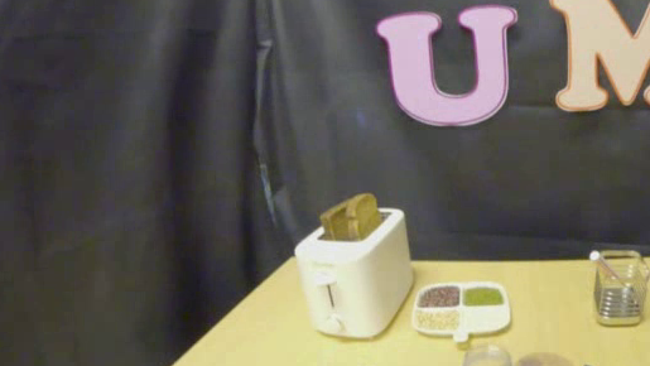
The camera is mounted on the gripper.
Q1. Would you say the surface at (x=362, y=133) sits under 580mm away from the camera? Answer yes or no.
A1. no

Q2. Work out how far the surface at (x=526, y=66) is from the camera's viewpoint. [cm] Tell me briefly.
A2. The surface at (x=526, y=66) is at a depth of 74.9cm.

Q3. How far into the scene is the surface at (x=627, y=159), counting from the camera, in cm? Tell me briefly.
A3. The surface at (x=627, y=159) is at a depth of 70.1cm.

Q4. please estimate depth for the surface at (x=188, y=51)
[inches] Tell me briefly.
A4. From the lens, the surface at (x=188, y=51) is about 33.3in away.

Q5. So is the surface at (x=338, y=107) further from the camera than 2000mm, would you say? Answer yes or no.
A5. no

